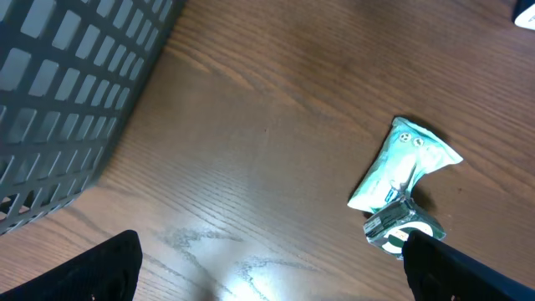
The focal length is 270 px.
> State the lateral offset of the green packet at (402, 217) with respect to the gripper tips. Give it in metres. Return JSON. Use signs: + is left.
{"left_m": -0.143}
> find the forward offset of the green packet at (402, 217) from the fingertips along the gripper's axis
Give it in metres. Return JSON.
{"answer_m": 0.158}
